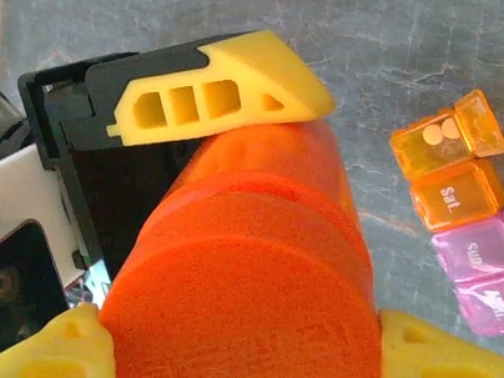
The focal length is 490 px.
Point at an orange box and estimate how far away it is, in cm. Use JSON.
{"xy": [460, 195], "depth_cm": 24.3}
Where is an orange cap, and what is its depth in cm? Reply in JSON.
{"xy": [240, 316], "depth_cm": 7.6}
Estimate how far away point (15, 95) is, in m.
0.64
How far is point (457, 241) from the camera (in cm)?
24.9
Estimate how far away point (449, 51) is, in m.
0.26
